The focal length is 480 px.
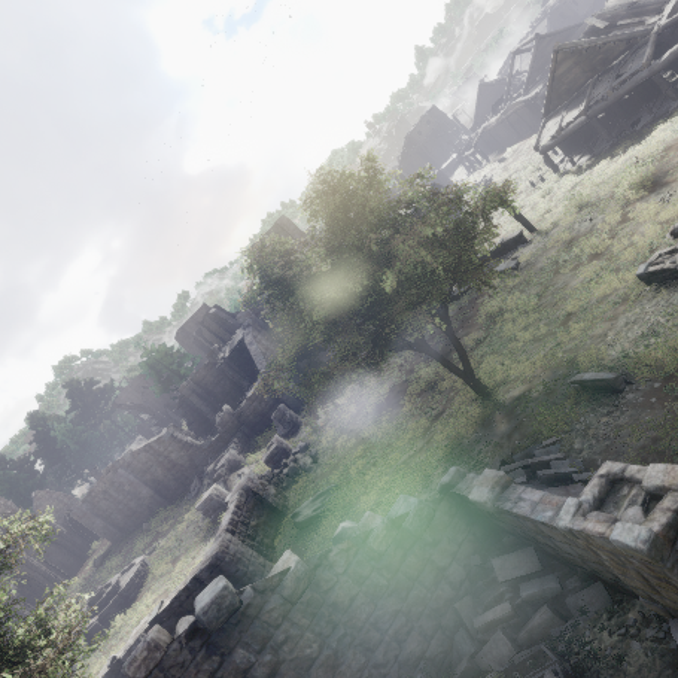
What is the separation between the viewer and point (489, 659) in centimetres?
921

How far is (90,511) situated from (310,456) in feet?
83.5

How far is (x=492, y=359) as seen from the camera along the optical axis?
753 inches

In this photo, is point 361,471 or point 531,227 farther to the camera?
point 531,227

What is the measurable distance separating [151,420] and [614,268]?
76735 millimetres

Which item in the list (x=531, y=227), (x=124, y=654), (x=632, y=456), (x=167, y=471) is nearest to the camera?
(x=632, y=456)

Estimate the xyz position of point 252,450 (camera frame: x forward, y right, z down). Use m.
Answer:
(35.76, -6.46, 8.37)

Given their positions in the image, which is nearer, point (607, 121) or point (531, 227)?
point (531, 227)

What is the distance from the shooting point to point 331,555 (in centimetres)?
939

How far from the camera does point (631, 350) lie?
43.5 ft

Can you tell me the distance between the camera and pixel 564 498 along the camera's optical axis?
27.3 feet

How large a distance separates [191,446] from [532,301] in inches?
1144

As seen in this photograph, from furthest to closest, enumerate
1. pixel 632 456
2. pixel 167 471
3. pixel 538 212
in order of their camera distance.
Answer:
pixel 167 471 > pixel 538 212 > pixel 632 456

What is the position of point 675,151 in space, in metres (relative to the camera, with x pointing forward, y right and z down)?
(21.11, 14.99, -8.35)

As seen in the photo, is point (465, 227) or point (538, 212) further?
point (538, 212)

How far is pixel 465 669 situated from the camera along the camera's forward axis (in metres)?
9.29

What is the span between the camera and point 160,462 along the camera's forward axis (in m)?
38.9

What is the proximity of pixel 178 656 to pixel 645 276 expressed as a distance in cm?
1587

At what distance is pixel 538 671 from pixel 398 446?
11.7m

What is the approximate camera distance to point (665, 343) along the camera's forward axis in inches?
497

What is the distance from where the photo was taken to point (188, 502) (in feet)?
116

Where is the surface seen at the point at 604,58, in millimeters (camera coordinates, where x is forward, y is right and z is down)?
(28584, 15970, -16852)

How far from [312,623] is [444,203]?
11426mm
